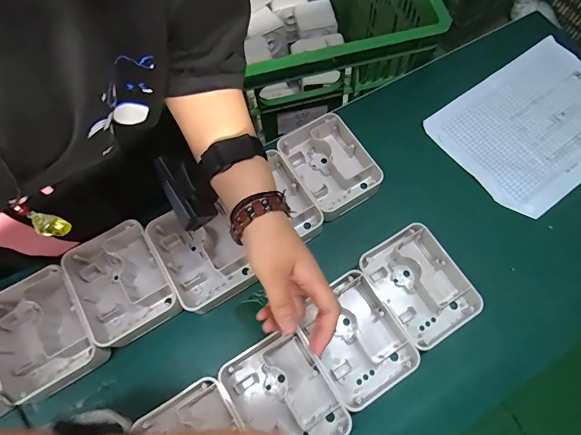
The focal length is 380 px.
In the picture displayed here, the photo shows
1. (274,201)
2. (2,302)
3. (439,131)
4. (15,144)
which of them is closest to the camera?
(15,144)

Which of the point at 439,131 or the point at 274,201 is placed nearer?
the point at 274,201

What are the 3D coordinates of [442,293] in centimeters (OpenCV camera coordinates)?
(19.2, 9.6, 45.9)

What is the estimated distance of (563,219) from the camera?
467 millimetres

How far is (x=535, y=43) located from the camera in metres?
0.55

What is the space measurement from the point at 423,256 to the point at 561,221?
0.629ft

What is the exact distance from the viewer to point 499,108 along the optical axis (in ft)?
1.78

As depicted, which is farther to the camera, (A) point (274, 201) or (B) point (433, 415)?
(B) point (433, 415)

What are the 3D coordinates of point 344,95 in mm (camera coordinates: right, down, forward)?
(93, -206, 625)

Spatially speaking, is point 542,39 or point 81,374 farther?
point 542,39

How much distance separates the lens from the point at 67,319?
1.593 ft

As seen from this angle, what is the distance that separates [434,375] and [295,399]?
171 mm

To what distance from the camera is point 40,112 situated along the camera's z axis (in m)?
0.22

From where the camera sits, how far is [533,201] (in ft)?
1.56

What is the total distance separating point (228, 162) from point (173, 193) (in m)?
0.06

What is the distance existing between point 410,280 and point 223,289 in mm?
237

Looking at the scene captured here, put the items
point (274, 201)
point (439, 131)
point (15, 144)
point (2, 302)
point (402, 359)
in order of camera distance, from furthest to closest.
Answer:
1. point (439, 131)
2. point (2, 302)
3. point (402, 359)
4. point (274, 201)
5. point (15, 144)

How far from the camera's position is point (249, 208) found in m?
0.32

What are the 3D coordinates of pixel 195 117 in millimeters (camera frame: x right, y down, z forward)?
(-86, -92, 354)

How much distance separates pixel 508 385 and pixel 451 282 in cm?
13.2

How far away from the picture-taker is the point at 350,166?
543 millimetres

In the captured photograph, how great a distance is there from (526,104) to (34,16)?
599 millimetres

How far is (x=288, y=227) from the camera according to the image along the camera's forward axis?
32.2cm
